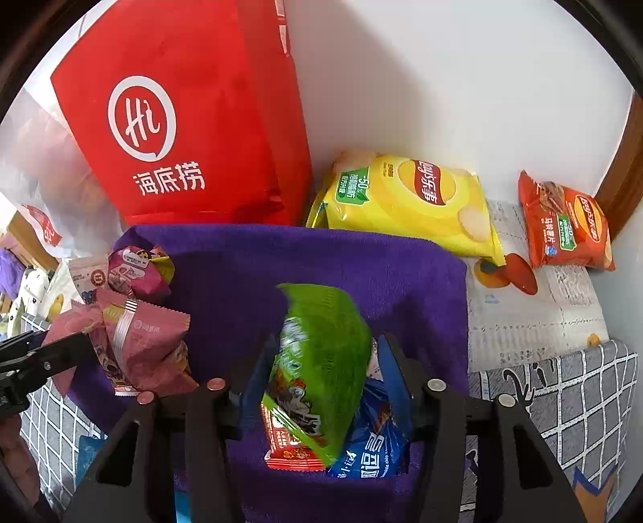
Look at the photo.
The spot at (443,216) is how far from the camera? [centimetres]

~19.7 centimeters.

If I'm looking through this camera, how far away is the spot at (248,314)? [centimetres]

~18.8 centimeters.

The spot at (323,158) vs the spot at (482,397): is the first one nearer the camera?

No.

Depth estimate for the spot at (455,329), please. [centimetres]

~14.4 centimeters.

